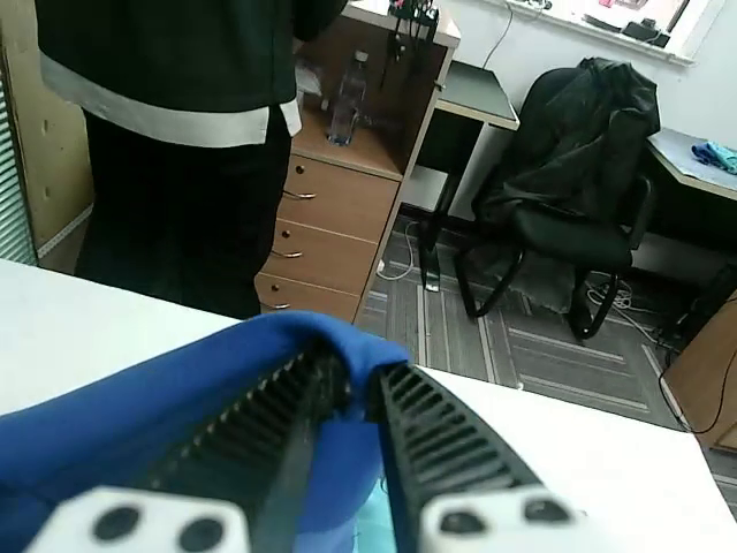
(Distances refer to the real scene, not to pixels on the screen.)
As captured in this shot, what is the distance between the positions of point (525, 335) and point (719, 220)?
0.906m

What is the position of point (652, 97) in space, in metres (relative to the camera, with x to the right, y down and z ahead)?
(0.893, -0.588, 1.707)

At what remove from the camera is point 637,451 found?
0.586 metres

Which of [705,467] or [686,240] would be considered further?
[686,240]

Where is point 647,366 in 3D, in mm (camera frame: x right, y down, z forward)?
(983, 330, 1912)

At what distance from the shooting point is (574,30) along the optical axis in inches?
77.34

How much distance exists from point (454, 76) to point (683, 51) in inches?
36.76

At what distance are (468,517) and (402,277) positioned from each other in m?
1.892

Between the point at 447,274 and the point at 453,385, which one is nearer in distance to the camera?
the point at 453,385

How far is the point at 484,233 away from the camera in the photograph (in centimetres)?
217.0

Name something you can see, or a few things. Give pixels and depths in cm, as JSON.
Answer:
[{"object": "office chair", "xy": [576, 196], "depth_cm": 181.8}]

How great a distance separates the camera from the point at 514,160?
1.997 metres

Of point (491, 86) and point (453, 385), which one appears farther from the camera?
point (491, 86)

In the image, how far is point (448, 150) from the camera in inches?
72.45

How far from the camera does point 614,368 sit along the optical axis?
1854mm

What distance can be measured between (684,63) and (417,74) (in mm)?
1247

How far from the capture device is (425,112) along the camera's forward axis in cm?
126.1

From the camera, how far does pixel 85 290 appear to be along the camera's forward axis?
571 millimetres
